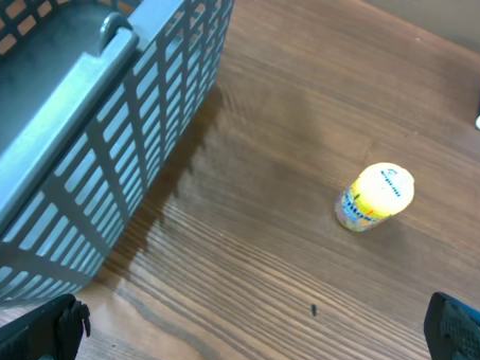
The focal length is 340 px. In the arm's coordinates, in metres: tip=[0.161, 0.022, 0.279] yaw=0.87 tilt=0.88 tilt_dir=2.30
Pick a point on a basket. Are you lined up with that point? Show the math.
Basket: pixel (61, 86)
Going straight down, the gripper lands at: (206, 333)
Error right in the picture ≈ -0.071 m
Error up in the picture ≈ 0.081 m
Picture right, in the arm's axes = (cos(yaw), sin(yaw)) = (cos(0.87), sin(0.87)) = (0.645, 0.764)
Picture up, in the arm's axes = (-sin(yaw), cos(yaw)) = (-0.764, 0.645)
Move = error right × picture right + error up × picture up = -0.071 × (0.645, 0.764) + 0.081 × (-0.764, 0.645) = (-0.108, -0.002) m
Goal = tip + move = (0.161, 0.022) + (-0.108, -0.002) = (0.053, 0.020) m
Length of the move = √((-0.108)² + (-0.002)²) = 0.108 m
Lined up (within 0.02 m)? 0.108 ≥ 0.02, so no
